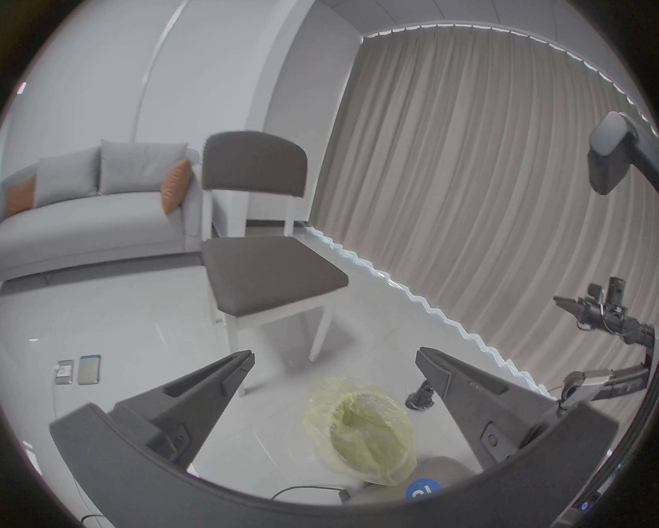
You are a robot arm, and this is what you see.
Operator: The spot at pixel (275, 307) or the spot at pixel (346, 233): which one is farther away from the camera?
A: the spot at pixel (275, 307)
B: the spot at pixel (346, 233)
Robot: B
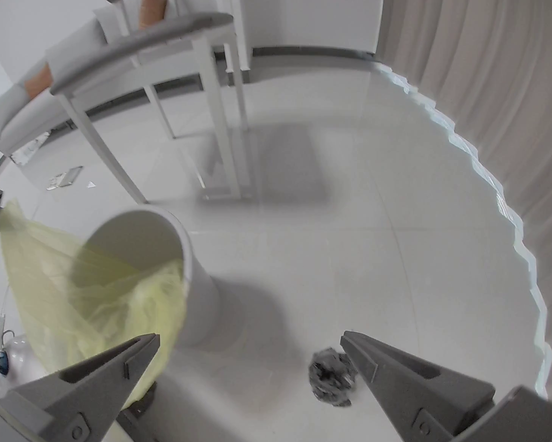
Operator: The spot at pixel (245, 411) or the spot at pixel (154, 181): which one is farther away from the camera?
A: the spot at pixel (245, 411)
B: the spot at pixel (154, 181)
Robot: B
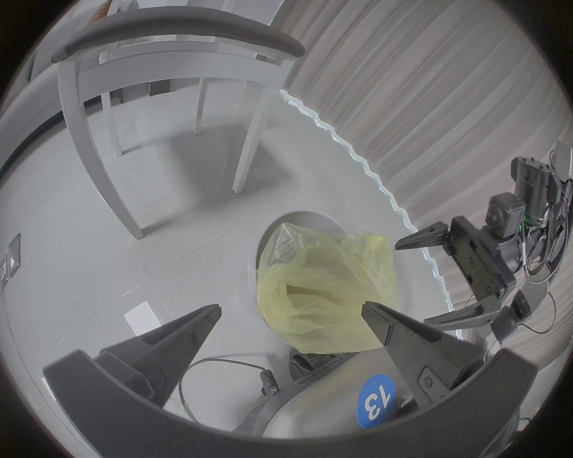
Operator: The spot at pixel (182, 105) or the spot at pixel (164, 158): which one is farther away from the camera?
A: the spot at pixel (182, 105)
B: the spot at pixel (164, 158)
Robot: A
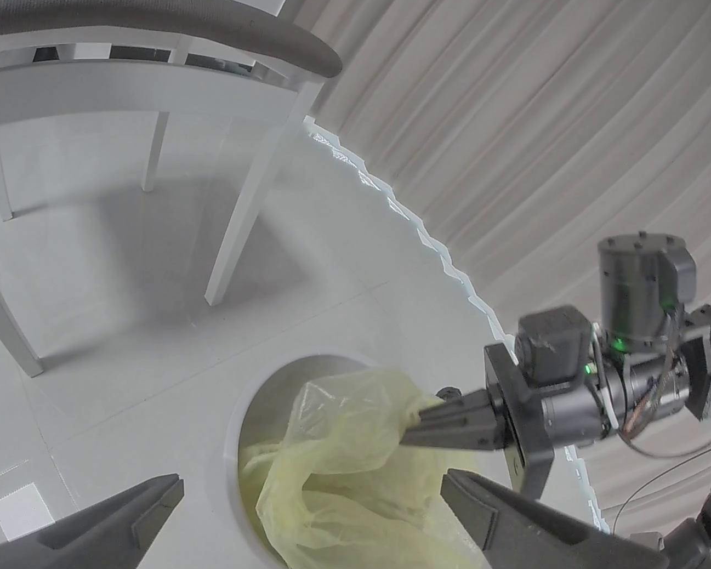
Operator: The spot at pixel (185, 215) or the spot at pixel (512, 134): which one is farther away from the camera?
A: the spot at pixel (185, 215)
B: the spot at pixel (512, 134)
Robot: B
